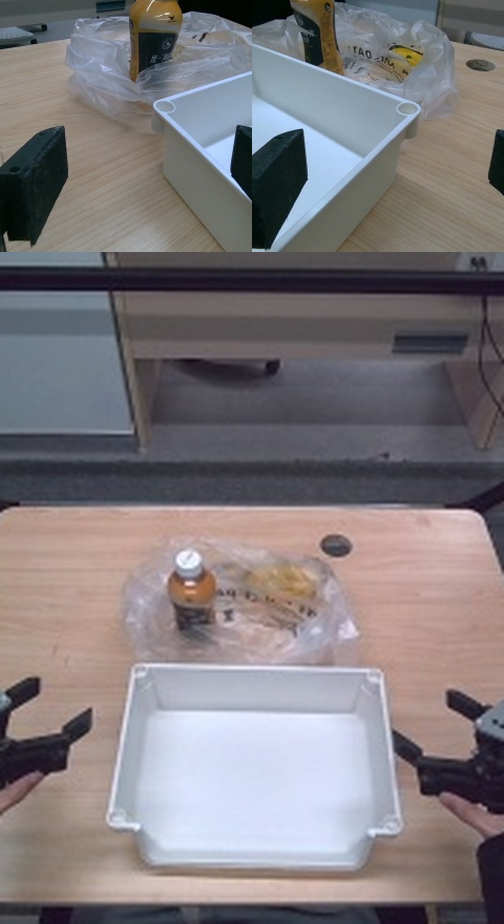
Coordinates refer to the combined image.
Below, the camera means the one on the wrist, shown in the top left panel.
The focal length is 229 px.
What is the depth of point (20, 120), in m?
0.290
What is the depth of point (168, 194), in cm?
22.4
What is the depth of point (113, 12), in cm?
152.4
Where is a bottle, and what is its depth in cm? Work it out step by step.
Pixel: (153, 36)
Opposite edges: (130, 40), (176, 40)
Span in the image = 176 - 130 = 46 px
True span ≈ 5.1 cm
Distance from the camera = focal length · true span / span in the image = 229 · 5.1 / 46 = 25.4 cm
